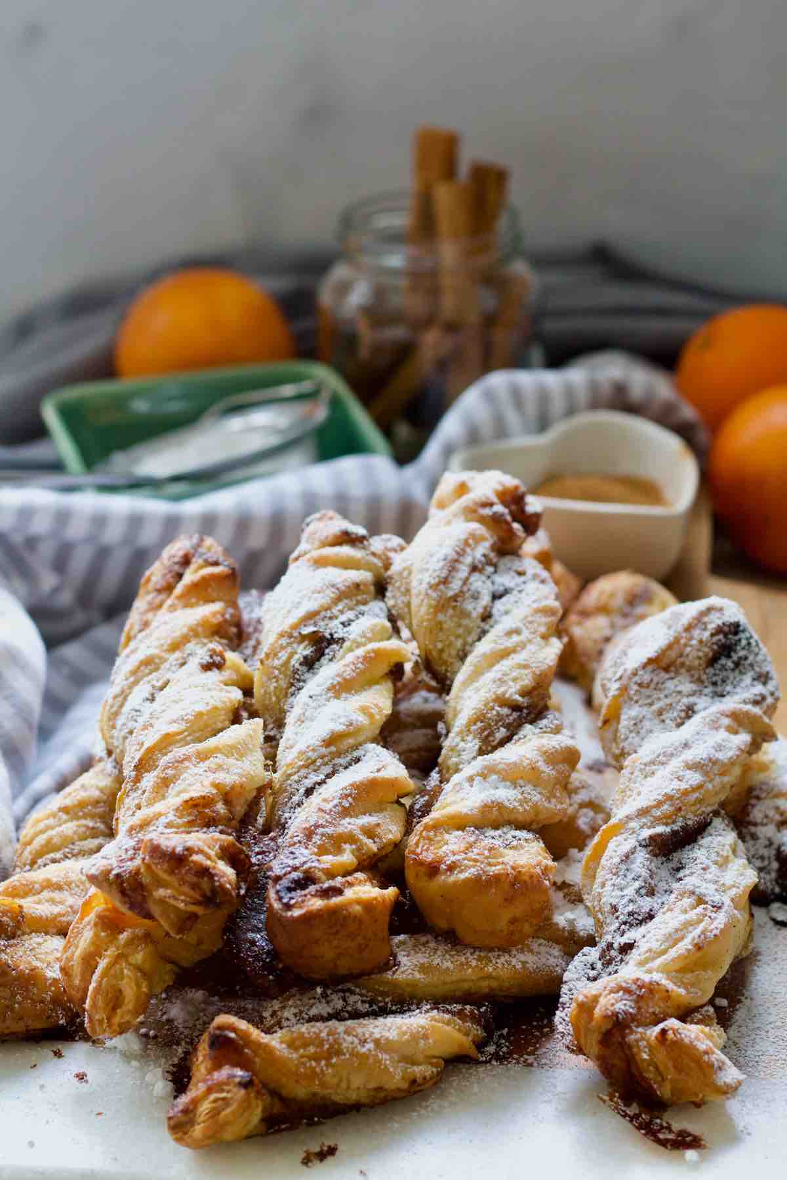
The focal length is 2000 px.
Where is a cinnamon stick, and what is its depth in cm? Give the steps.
Pixel: (422, 216)
Edge pixels: (416, 330), (434, 129)
Size in pixels = sqrt((434 - 416)^2 + (330 - 129)^2) = 202 px
Real size: about 8.3 cm
Depth = focal length * real size / size in pixels = 2000 * 8.3 / 202 = 82.2 cm
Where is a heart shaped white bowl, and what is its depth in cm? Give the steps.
Pixel: (606, 457)
Edge pixels: (465, 448), (685, 523)
Size in pixels = sqrt((685 - 465)^2 + (523 - 448)^2) = 232 px
Real size: about 8.8 cm
Depth = focal length * real size / size in pixels = 2000 * 8.8 / 232 = 75.9 cm
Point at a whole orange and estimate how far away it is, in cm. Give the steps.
Pixel: (199, 324)
Edge pixels: (117, 335), (282, 316)
Size in pixels = sqrt((282 - 117)^2 + (335 - 316)^2) = 166 px
Real size: about 7.3 cm
Depth = focal length * real size / size in pixels = 2000 * 7.3 / 166 = 88.0 cm
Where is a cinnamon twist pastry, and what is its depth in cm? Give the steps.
Pixel: (671, 849)
Edge pixels: (646, 1097), (696, 606)
Size in pixels = sqrt((696 - 646)^2 + (1097 - 606)^2) = 494 px
Real size: about 13.7 cm
Depth = focal length * real size / size in pixels = 2000 * 13.7 / 494 = 55.5 cm
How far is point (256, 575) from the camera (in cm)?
73.0
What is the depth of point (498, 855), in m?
0.540
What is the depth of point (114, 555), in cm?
71.9
